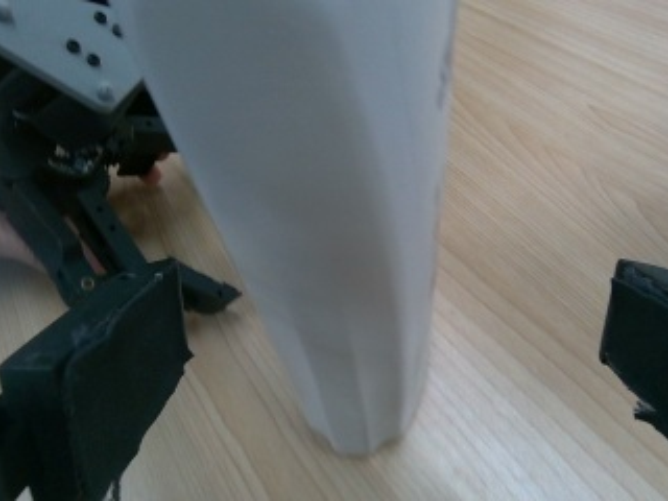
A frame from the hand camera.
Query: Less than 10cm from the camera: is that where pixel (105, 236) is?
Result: no
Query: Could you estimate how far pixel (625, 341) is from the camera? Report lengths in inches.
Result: roughly 3.2in
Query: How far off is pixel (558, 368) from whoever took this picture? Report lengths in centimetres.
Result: roughly 19.9cm
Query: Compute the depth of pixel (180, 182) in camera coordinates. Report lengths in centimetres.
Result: roughly 30.7cm
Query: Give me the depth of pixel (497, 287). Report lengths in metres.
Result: roughly 0.227m
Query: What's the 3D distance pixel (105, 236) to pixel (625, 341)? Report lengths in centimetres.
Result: roughly 19.7cm
